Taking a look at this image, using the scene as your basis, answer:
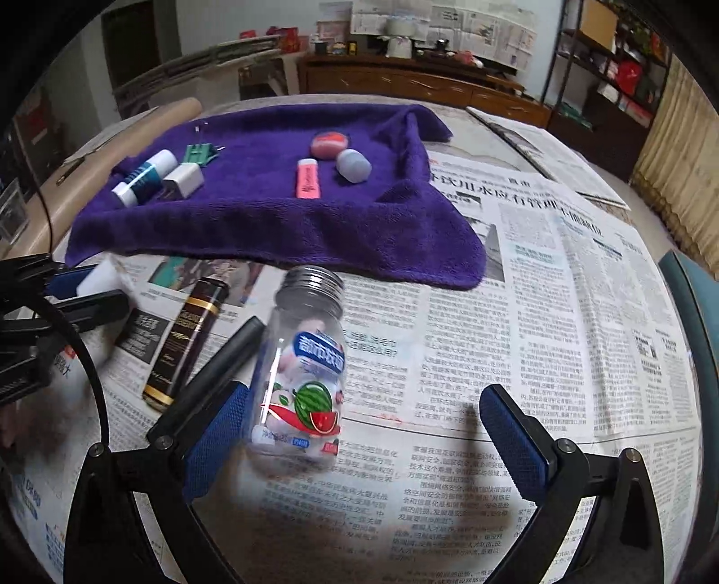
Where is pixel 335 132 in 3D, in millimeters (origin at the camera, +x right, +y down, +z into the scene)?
(-28, -164, 222)

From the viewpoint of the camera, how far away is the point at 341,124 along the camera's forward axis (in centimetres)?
26.3

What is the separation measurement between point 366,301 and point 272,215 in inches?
2.74

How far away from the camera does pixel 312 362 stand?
0.319 ft

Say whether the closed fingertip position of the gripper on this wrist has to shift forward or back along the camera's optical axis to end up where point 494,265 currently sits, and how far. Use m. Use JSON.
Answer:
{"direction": "forward", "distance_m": 0.038}

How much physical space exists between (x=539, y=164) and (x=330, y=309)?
331 millimetres

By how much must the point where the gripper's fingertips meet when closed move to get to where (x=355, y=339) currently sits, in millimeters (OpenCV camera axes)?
(-6, -21, 7)

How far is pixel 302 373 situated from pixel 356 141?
250mm

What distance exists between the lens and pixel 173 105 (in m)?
0.350

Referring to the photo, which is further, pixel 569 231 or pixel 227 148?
pixel 227 148

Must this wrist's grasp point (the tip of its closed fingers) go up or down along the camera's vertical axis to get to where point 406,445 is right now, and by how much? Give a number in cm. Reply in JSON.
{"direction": "down", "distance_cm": 2.3}

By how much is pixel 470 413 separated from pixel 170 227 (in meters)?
0.210

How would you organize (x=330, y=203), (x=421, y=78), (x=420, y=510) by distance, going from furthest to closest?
(x=421, y=78)
(x=330, y=203)
(x=420, y=510)

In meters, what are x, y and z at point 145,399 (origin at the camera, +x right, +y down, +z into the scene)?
(-0.114, 0.048, 0.104)

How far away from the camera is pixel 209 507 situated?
0.085 m

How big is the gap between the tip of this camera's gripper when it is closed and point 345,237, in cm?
7.6

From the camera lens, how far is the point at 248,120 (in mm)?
262

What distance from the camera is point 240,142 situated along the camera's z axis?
0.866ft

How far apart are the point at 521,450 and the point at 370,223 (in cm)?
12.2

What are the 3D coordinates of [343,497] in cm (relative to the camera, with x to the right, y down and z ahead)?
(-0.9, 7.9, 9.5)

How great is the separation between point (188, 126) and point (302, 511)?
0.429 meters

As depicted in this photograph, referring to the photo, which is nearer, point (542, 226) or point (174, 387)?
point (174, 387)

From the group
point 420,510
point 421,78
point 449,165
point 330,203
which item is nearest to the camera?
point 420,510

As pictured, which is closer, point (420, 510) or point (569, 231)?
point (420, 510)

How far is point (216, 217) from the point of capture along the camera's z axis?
142 millimetres

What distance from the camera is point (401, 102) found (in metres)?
0.373

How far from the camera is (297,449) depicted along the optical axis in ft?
0.278
